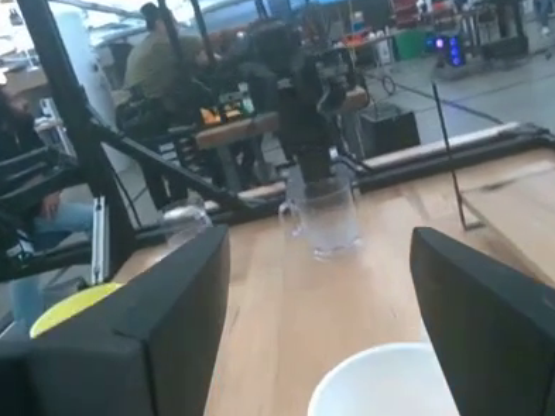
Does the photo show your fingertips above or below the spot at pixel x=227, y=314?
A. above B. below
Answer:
A.
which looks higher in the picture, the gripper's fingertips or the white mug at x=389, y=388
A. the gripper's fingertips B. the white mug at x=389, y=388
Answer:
A.
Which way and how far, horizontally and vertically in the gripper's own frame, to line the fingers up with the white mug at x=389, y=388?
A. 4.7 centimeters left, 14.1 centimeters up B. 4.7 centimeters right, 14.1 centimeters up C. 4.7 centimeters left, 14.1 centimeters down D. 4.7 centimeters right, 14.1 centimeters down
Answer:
D.
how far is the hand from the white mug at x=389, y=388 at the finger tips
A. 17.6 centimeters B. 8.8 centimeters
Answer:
A.
